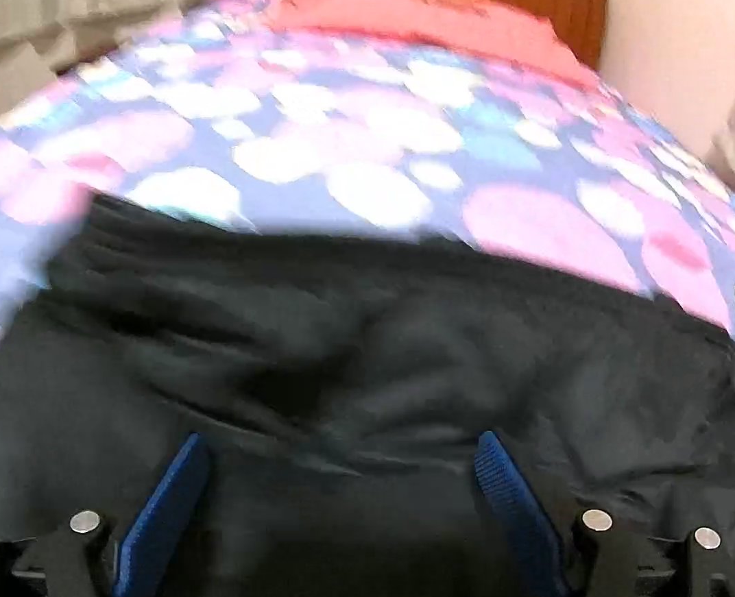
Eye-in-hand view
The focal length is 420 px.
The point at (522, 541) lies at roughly 7.6 centimeters from the camera.
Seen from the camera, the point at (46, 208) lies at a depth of 26.1 centimeters.
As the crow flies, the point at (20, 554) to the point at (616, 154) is 71.6 centimeters.
